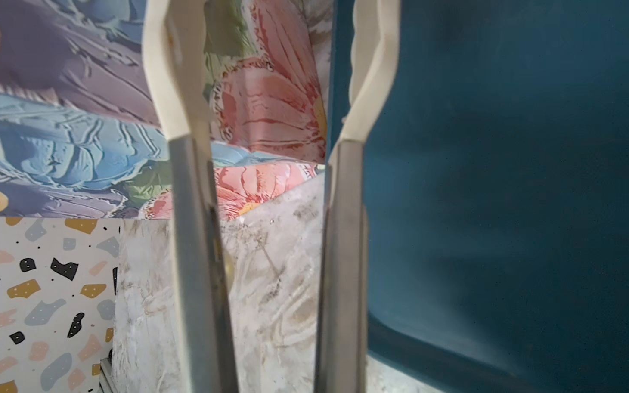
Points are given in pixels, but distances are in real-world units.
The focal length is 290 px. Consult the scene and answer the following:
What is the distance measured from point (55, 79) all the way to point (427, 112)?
135 mm

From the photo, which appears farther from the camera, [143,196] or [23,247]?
[23,247]

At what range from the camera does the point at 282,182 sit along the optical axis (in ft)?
0.60

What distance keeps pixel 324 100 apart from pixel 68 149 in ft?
0.43

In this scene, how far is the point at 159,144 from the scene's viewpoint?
0.369ft

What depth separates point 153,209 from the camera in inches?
6.63

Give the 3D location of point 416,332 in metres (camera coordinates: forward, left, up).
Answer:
(0.127, -0.043, -0.054)

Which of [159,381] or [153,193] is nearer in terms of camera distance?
[153,193]

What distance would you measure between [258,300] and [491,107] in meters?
0.17

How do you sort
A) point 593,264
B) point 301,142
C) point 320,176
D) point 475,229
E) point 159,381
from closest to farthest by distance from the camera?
point 593,264
point 475,229
point 301,142
point 320,176
point 159,381

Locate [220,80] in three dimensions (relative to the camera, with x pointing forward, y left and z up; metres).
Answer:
(0.122, 0.041, 0.046)

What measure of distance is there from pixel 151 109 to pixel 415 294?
125 millimetres

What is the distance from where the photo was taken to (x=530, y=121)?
4.28 inches

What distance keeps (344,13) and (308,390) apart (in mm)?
197

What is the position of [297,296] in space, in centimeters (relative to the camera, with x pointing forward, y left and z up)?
(17.8, 1.1, -5.8)

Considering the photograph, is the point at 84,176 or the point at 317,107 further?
the point at 317,107

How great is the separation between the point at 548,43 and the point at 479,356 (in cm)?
10.3

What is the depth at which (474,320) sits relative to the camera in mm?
114

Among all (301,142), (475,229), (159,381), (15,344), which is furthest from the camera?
(15,344)

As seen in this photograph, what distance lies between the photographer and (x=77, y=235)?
1.570 feet

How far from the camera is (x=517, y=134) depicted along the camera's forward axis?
0.11 m

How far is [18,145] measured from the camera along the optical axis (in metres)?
0.10

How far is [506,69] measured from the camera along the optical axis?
0.12m
